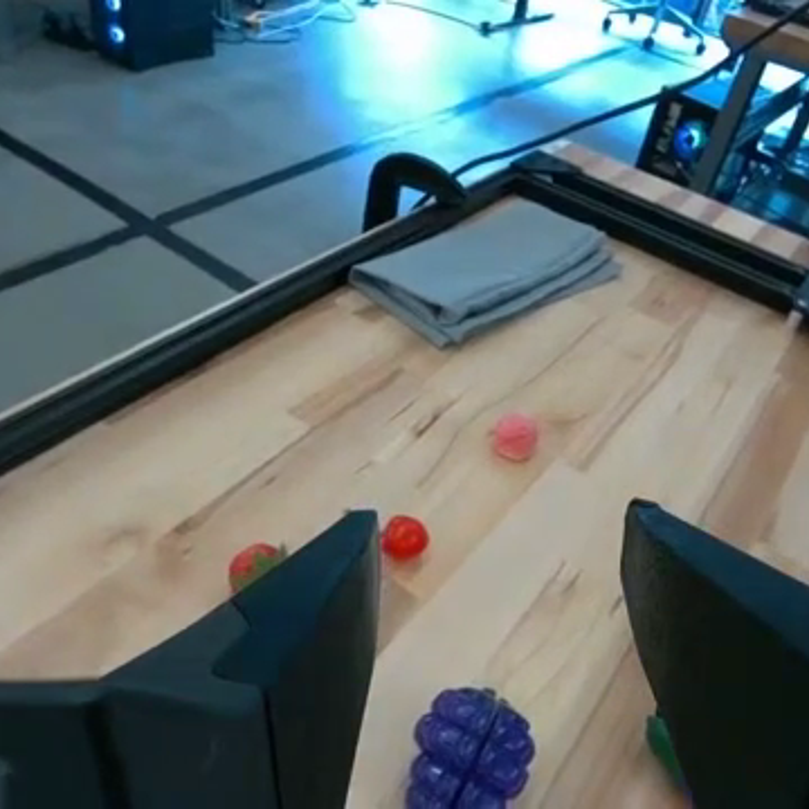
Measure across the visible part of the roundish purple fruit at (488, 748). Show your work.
Physical size ≈ 4.7 cm
Edge pixels: (419, 748), (533, 748)
Size in pixels = 533 - 419 = 114 px
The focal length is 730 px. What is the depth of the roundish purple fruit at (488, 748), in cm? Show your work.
Distance from the camera = focal length × physical size / size in pixels = 730 × 4.7 / 114 = 30.1 cm
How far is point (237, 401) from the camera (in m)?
0.48
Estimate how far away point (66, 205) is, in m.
2.23
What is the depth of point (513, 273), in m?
0.62
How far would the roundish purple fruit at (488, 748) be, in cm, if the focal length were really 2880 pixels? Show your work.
Distance from the camera = focal length × physical size / size in pixels = 2880 × 4.7 / 114 = 118.7 cm
